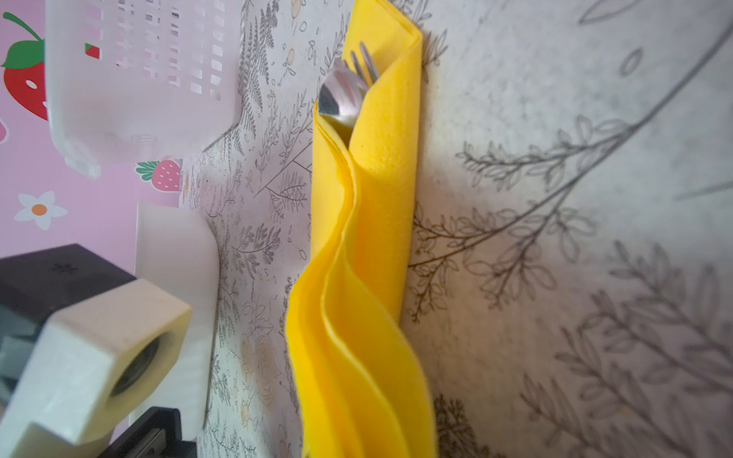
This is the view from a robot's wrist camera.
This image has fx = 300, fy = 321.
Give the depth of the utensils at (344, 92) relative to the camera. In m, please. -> Around 0.096 m.
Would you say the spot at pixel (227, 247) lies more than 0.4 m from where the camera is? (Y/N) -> N.
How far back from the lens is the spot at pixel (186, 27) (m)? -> Around 0.211 m.
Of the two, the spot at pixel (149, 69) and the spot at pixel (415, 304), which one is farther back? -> The spot at pixel (149, 69).
